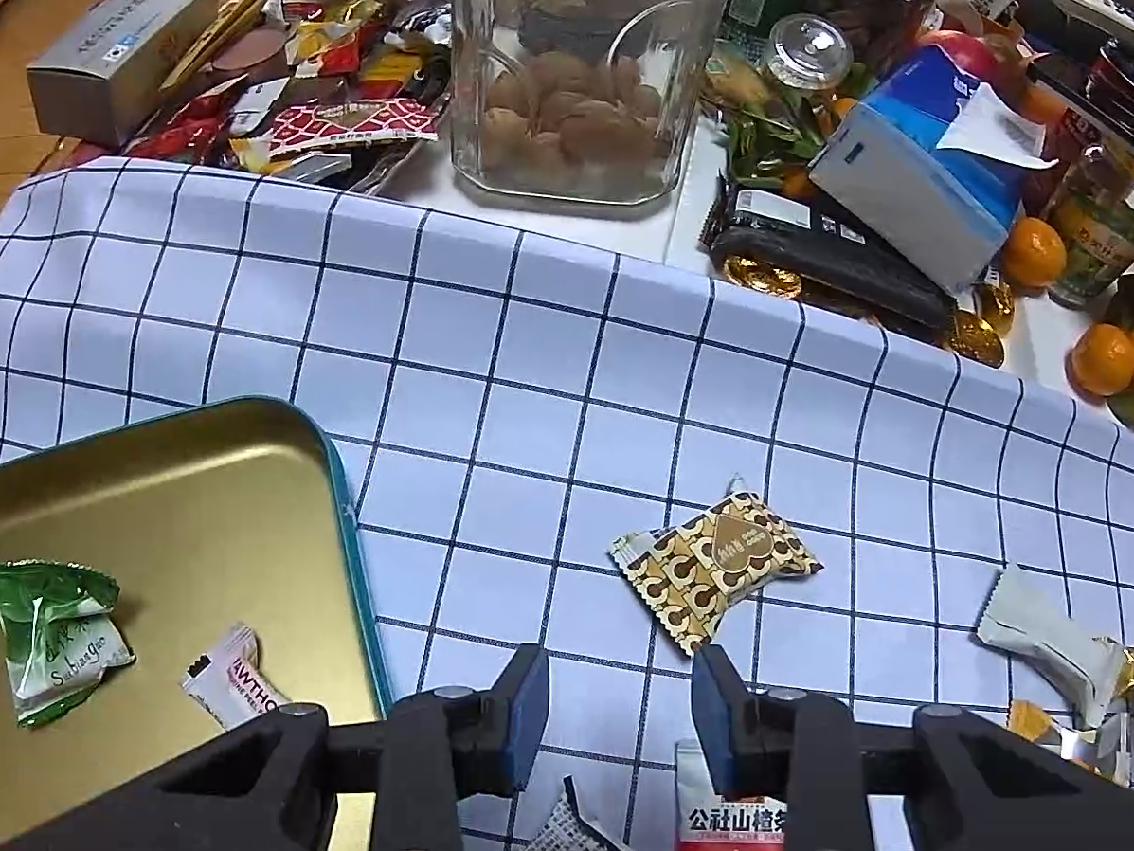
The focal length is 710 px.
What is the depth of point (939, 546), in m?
0.300
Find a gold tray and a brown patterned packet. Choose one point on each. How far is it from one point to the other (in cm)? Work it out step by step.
Gold tray: pixel (216, 514), depth ≈ 25.5 cm
Brown patterned packet: pixel (694, 569), depth ≈ 26.0 cm
Difference across the image ≈ 19.4 cm
Depth difference = 26.0 - 25.5 = 0.5 cm
Total distance = √(difference across the image² + depth difference²) = √(19.4² + 0.5²) = 19.4 cm
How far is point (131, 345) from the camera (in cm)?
25.1
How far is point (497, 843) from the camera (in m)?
0.223
